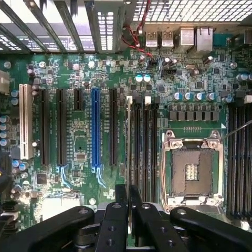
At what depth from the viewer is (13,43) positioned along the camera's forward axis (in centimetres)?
20.4

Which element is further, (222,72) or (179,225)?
(222,72)

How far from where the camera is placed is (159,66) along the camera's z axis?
0.250 m

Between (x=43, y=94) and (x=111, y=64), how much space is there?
0.287 feet

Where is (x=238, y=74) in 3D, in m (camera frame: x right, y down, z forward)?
(0.135, -0.062, 0.257)

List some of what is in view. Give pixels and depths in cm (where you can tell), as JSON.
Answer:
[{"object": "ram", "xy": [127, 142]}, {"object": "bare processor socket", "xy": [191, 170], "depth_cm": 25.5}]

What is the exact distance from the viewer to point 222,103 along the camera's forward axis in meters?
0.257

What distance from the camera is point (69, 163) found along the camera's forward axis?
246mm

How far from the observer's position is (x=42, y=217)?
0.245m

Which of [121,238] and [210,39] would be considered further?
[210,39]

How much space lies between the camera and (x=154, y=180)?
0.251 metres

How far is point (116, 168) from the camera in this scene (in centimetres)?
25.0

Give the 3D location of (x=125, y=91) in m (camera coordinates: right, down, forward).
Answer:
(-0.001, -0.040, 0.248)

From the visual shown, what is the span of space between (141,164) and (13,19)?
19.3 centimetres

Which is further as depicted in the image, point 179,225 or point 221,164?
point 221,164

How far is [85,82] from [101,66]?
0.088 ft

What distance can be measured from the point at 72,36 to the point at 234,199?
264 mm

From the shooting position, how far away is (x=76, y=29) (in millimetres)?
180
